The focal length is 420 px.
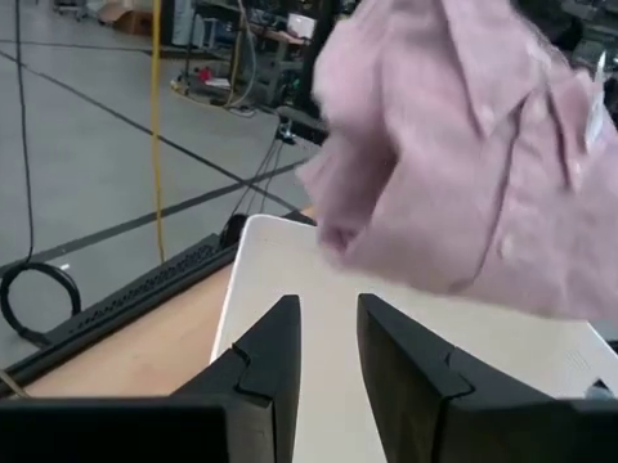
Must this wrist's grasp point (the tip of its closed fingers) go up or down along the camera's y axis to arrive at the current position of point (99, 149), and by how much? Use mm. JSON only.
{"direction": "up", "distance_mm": 613}

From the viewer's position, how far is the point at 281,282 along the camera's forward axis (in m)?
0.46

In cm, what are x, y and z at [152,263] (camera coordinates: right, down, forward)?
(-78.0, 15.7, 203.1)

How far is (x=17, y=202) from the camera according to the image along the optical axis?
2141 mm

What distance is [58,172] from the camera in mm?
2514

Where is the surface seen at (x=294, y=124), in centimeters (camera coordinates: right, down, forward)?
(-4.4, -30.7, 119.6)

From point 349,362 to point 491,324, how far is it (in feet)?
0.62

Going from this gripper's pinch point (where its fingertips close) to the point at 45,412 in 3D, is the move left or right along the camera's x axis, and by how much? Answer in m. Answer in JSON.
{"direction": "left", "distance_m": 0.027}

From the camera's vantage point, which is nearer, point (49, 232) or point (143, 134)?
point (49, 232)

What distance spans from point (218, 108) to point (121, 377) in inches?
179.96

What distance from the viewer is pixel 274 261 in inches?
17.73

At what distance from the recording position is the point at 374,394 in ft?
0.30

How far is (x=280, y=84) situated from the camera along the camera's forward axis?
5224 mm

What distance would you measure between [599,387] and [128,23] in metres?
7.09

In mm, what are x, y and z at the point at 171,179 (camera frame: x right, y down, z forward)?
(-964, -365, 2877)

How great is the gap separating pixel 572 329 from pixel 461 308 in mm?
110

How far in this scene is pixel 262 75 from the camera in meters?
5.17

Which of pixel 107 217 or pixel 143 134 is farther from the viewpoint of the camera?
pixel 143 134

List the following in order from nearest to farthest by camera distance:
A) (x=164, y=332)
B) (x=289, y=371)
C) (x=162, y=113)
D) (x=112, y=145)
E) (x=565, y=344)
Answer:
(x=289, y=371) < (x=565, y=344) < (x=164, y=332) < (x=112, y=145) < (x=162, y=113)

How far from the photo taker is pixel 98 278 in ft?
6.01

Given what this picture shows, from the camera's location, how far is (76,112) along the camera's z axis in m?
3.41

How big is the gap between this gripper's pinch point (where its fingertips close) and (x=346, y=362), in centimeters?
33.7

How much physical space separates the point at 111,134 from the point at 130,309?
3138 millimetres

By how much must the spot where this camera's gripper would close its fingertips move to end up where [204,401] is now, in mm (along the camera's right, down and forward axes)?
(-13, -6, -75)

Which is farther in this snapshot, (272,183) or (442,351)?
(272,183)

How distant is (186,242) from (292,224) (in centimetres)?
196.4

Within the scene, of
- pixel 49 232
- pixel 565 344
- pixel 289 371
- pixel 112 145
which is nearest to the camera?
pixel 289 371
